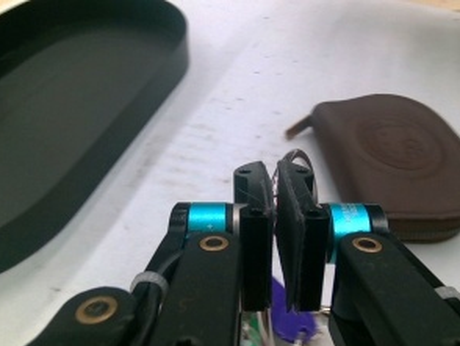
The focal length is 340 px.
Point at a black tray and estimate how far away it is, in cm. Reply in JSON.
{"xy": [30, 111], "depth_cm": 24.9}
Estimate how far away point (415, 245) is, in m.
0.197
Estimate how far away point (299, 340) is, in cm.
15.6
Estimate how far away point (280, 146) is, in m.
0.242
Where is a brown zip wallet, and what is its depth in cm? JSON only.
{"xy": [402, 165], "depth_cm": 19.8}
